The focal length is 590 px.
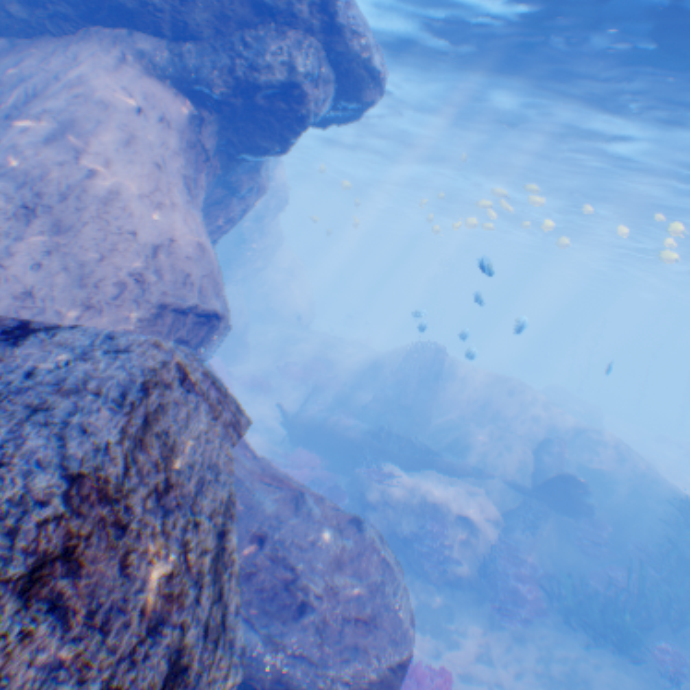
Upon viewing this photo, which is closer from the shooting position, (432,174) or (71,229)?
(71,229)

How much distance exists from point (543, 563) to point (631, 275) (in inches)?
1772

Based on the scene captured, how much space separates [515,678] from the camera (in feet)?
46.3

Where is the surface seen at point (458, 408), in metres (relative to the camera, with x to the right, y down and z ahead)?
(4.96, 2.59, 25.35)

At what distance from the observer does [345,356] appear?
31.6 meters

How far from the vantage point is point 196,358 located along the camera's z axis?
458 centimetres

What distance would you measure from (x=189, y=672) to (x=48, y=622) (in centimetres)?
82

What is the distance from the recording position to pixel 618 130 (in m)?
17.1

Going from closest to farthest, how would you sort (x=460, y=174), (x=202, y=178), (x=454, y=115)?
(x=202, y=178) → (x=454, y=115) → (x=460, y=174)

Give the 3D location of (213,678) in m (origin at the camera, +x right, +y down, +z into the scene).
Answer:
(-0.59, 1.56, 3.26)

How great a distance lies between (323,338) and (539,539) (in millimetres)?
18149

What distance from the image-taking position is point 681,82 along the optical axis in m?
12.6

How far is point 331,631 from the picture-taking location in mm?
7536

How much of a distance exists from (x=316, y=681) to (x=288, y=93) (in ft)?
27.1

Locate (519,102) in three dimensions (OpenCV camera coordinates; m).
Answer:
(5.61, -7.79, 17.45)

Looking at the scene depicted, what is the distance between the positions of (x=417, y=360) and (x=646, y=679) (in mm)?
14065

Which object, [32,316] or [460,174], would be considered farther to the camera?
[460,174]

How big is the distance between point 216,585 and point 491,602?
13931mm

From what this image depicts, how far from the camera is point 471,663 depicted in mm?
14515

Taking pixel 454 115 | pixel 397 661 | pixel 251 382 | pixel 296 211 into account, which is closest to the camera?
pixel 397 661

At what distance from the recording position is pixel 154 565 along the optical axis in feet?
10.4

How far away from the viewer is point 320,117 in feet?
34.9

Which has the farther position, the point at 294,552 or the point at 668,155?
the point at 668,155
